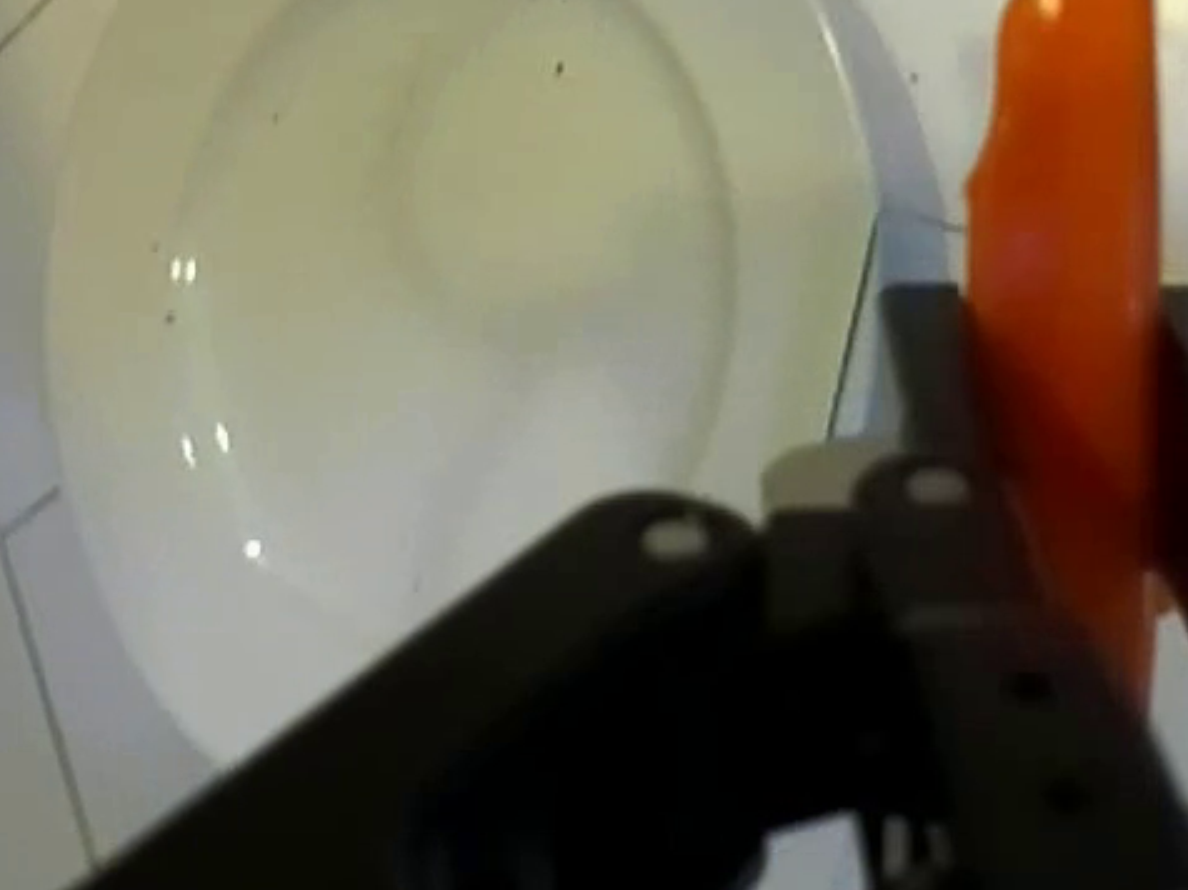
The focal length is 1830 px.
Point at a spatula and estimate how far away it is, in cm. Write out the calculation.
Pixel: (1079, 148)
Edges: (966, 253), (1159, 255)
Apparent size = sqrt((1159 - 966)^2 + (255 - 253)^2) = 193 px
Physical size ≈ 1.7 cm
Distance from the camera = focal length * physical size / apparent size = 1830 * 1.7 / 193 = 16.1 cm
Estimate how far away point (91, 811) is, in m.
0.424
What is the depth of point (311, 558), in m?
0.376
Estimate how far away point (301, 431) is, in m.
0.384
